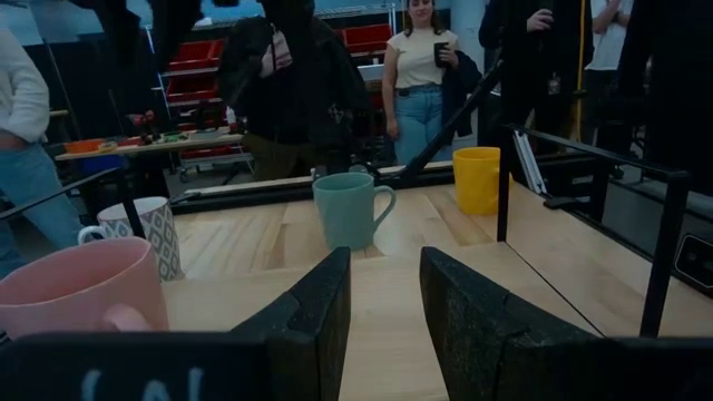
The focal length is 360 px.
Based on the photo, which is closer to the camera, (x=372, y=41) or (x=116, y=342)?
(x=116, y=342)

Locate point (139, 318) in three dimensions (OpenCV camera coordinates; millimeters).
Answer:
(-141, 73, 229)

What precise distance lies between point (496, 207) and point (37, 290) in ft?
1.976

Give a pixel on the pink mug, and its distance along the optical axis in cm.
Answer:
[77, 300], 21.1 cm

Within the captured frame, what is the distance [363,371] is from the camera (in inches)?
10.01

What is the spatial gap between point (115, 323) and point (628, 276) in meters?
0.509

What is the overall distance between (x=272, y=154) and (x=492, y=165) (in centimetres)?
79.1

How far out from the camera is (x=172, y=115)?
324.7 cm

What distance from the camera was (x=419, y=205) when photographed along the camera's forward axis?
718 mm

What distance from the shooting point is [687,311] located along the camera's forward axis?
1.167 feet

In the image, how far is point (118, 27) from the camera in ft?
1.159

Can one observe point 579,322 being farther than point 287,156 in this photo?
No

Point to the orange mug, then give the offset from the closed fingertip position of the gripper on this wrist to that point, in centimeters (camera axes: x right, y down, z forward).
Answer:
[479,179], offset (19.6, -6.0, 50.7)

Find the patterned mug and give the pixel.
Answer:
(163, 241)

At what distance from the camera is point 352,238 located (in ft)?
1.760

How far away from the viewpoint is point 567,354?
0.146 ft

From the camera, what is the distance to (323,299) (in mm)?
72

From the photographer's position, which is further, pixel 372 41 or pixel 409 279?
pixel 372 41

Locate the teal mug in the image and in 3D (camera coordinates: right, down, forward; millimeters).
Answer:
(351, 208), at (-11, 7, 513)

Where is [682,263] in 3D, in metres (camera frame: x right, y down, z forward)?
(0.377, 0.070, 0.416)

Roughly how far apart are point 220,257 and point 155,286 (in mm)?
335
